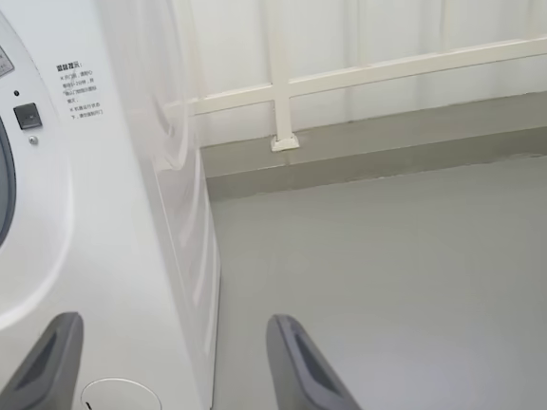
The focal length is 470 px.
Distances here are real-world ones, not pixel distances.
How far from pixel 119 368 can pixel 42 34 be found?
0.378m

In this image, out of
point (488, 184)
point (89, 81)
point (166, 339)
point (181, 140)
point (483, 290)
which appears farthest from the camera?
point (488, 184)

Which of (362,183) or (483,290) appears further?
(362,183)

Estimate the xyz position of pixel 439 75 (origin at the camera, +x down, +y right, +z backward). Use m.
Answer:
(-0.347, 0.439, -1.502)

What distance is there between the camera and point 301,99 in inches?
58.96

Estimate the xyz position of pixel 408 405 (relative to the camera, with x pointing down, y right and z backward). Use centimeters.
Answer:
(27.0, 18.1, -64.6)

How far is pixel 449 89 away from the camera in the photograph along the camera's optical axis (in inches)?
59.82

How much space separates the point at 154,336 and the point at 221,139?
1008mm

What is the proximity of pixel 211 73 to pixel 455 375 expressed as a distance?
999mm

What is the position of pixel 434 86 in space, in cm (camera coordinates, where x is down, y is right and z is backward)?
(-32.0, 43.2, -151.5)

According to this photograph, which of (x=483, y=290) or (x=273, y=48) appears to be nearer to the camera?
(x=483, y=290)

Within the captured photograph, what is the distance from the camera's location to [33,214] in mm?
457

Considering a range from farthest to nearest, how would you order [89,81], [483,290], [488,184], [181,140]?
[488,184]
[483,290]
[181,140]
[89,81]

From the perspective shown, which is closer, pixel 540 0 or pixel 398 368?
pixel 398 368

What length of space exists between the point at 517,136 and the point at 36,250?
1161 millimetres

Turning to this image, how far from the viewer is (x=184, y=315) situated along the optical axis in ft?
1.729

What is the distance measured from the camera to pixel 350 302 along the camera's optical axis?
862mm

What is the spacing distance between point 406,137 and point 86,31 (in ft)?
3.544

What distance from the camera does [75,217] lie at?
442mm

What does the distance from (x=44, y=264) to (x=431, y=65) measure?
45.31 inches

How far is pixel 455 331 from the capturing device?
77.5 centimetres

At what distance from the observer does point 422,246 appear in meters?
1.000

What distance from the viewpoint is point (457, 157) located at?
129.6 cm
